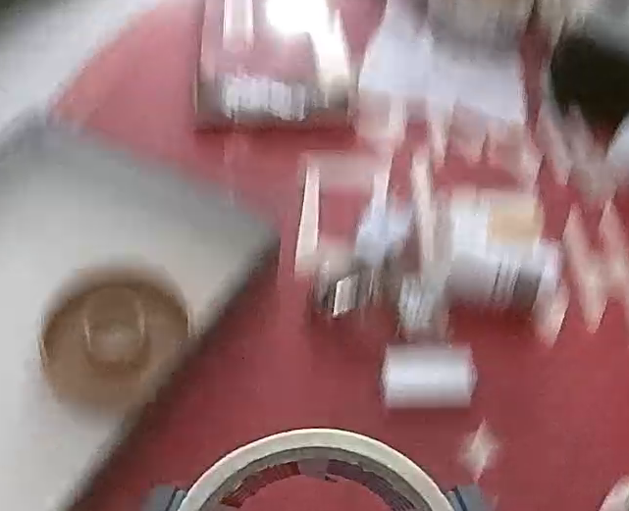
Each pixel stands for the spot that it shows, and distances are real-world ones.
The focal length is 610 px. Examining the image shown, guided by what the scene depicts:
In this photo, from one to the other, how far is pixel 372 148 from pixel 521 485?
0.881 feet

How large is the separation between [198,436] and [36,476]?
0.086 metres

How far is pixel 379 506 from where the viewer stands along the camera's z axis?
27.8cm

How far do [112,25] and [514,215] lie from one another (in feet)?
4.321

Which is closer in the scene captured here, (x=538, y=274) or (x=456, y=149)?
(x=538, y=274)

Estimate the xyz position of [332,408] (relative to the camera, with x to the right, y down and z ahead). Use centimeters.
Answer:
(0.9, 8.0, 31.1)

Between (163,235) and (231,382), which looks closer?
(231,382)

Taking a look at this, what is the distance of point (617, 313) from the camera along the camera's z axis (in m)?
0.383

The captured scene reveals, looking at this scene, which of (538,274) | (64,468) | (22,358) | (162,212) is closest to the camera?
(64,468)

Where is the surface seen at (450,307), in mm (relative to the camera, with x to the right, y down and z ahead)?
(84, 31, 365)

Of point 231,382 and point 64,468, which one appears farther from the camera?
point 231,382

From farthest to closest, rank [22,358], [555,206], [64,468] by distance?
[555,206] > [22,358] > [64,468]

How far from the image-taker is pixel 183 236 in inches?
14.64

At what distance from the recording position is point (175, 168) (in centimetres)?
37.8

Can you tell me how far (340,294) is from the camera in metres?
0.358

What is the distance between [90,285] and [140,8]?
54.36 inches

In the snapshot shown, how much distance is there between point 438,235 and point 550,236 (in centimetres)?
9.3

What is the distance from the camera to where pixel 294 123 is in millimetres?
467

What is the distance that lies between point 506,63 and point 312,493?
480 millimetres

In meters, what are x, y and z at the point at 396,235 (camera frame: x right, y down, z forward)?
(0.053, -0.013, 0.386)

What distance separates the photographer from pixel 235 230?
1.230ft

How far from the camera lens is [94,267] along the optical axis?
350mm

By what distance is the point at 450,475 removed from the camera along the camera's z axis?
29.4cm
